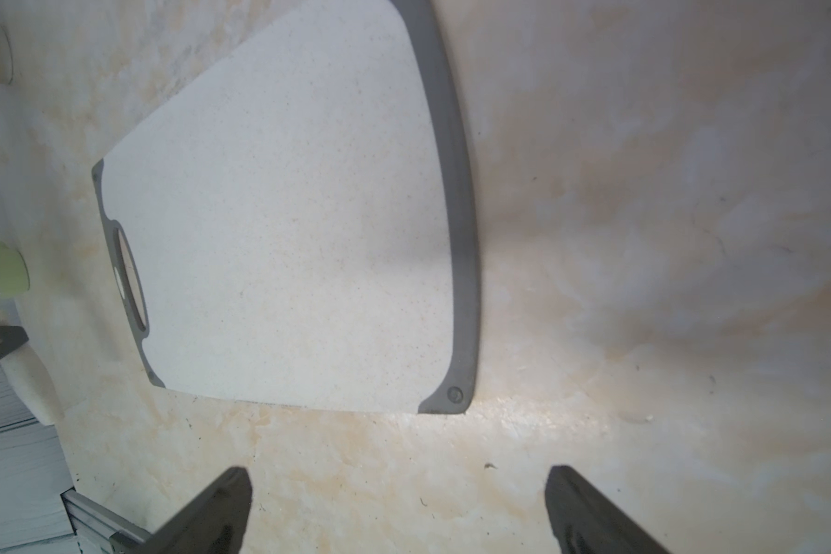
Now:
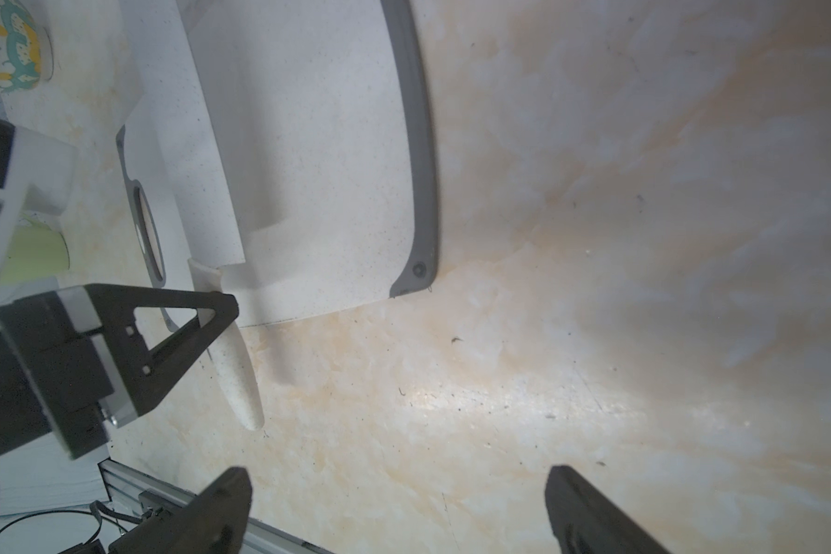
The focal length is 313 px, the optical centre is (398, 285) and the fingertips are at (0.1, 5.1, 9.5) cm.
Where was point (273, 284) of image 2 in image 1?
[279, 366]
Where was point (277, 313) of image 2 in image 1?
[283, 397]
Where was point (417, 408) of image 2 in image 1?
[440, 521]
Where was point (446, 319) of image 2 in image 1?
[480, 444]
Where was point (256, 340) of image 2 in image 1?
[255, 414]
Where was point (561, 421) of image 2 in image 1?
out of view
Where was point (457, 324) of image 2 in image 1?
[492, 452]
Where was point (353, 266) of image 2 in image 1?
[377, 372]
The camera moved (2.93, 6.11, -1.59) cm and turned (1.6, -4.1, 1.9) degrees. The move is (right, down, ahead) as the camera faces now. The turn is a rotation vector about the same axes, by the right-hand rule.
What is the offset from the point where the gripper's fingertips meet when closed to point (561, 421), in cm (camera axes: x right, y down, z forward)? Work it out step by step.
In image 1: out of view, so can't triangulate
Estimated depth ~ 14.8 cm
Right of the camera ~ 7.7 cm
Down from the camera ~ 6.0 cm
From the fingertips = (right, down, depth) - fingertips = (7.7, 6.0, 14.8) - (0.1, 5.1, 9.5) = (7.6, 0.9, 5.3) cm
If I closed now, would that point be between the fingertips? no
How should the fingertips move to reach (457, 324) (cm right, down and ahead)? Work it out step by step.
In image 1: (492, 452)
Lens distortion: small
Without the rotation = (492, 452) rotated by (-1.6, 4.1, -1.9) degrees = (525, 464)
Shift in y = 464 - 324 = 140 px
Pixels from centre = 464 - 285 = 179 px
Depth = (focal length * move down - pixels from centre * move ahead) / shift = (313 * 6.11 - 179 * (-1.59)) / 140 = (1912.43 - (-284.61)) / 140 = 2197.04 / 140 = 15.7 cm
Right of the camera ~ 3.0 cm
Down from the camera ~ 1.8 cm
From the fingertips = (right, down, depth) - fingertips = (3.0, 1.8, 15.7) - (0.1, 5.1, 9.5) = (2.9, -3.3, 6.2) cm
If I closed now, would that point be between the fingertips? no
